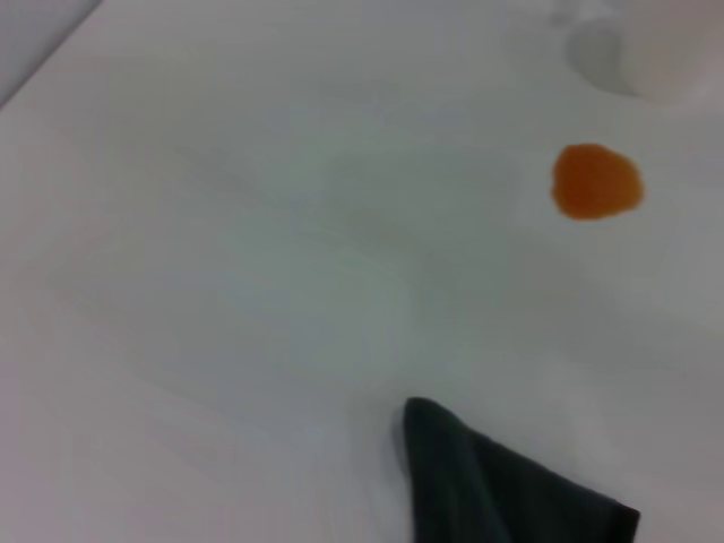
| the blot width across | 1.9 inches |
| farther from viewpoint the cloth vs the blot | the blot |
